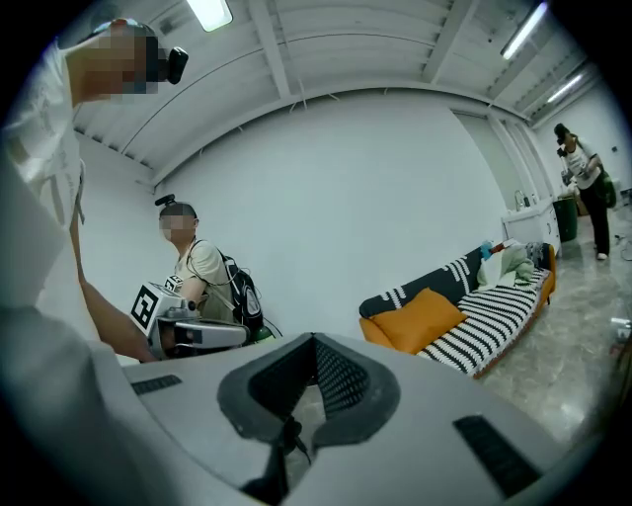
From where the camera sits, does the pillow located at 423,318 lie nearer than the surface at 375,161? Yes.
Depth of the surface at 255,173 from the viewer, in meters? Roughly 1.235 meters.
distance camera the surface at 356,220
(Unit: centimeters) Roughly 113.4 centimeters.
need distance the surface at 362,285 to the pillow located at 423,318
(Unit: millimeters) Roughly 485 millimeters.
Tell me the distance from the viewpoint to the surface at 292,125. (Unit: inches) Roughly 47.9 inches.
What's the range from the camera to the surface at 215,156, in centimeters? Roughly 128.3 centimeters.
